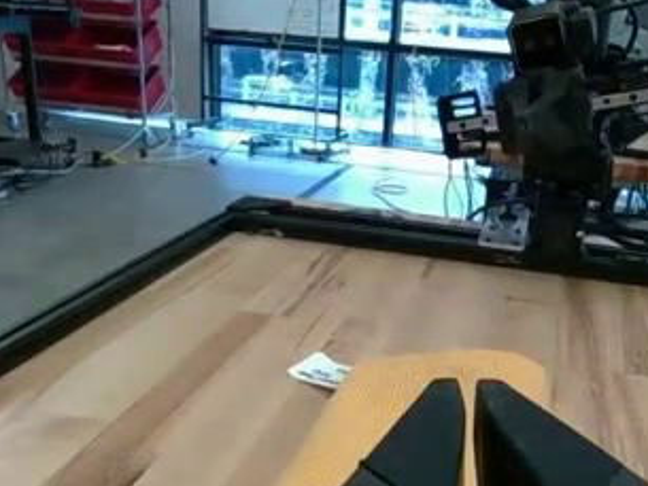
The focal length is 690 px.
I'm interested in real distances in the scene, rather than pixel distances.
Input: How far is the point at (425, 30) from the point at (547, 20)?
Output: Roughly 3773 mm.
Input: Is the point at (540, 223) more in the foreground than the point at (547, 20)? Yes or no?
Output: No.
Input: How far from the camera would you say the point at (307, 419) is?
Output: Roughly 437 mm.
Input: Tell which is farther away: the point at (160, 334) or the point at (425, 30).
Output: The point at (425, 30).
